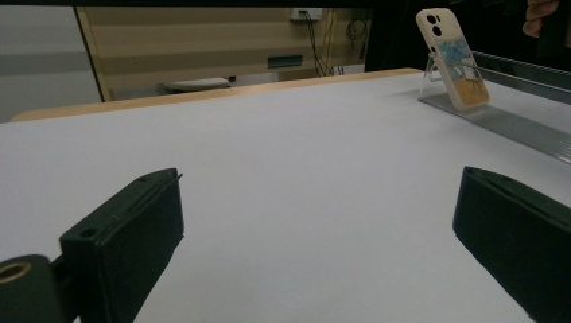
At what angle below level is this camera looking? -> About 32 degrees
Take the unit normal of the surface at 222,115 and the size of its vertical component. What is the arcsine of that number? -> About 90 degrees
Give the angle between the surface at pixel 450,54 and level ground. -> About 43 degrees
